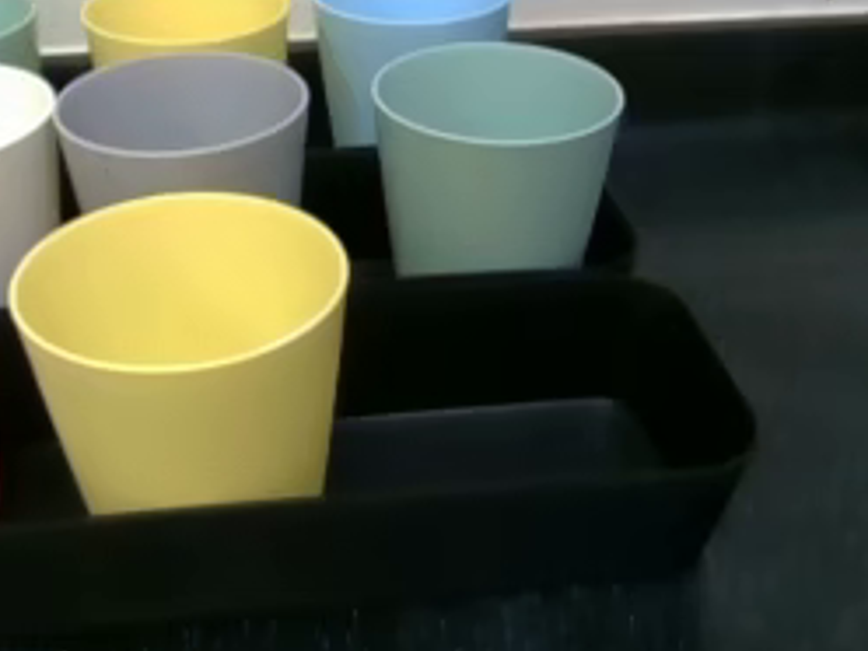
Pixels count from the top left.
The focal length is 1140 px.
Q1. Is the yellow cup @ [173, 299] broader than 10cm?
A. Yes
B. No
A1. B

Q2. Taking the yellow cup as reference, does the black tray @ [547, 421] lie to the right or left of it in the picture?
A. right
B. left
A2. A

Q3. Which direction in the image, down or up, should the yellow cup be moved toward the black tray @ [547, 421]?
A. up
B. down
A3. B

